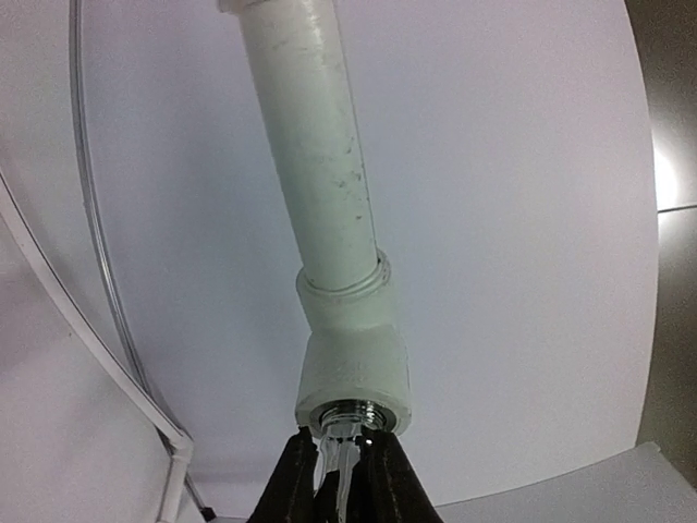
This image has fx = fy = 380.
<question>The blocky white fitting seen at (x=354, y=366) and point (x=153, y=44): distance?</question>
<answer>58.0 centimetres</answer>
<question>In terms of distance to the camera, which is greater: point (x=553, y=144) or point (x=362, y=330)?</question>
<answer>point (x=553, y=144)</answer>
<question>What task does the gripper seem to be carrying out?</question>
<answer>It seems to be gripping or handling a clear piece at the threaded opening of a white pipe fitting.</answer>
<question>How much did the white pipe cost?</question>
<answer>The photo gives no way to tell what the pipe cost.</answer>
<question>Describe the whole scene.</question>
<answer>A scuffed white pipe runs down into a white fitting with a metal threaded opening, seen against a plain pale surface. Dark gripper fingers at the bottom close around a clear piece by the opening. Thin pale tubing or trim runs along the left, and a grey tiled surface with a bright reflection shows on the right.</answer>
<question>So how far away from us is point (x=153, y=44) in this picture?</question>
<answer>45.5 centimetres</answer>
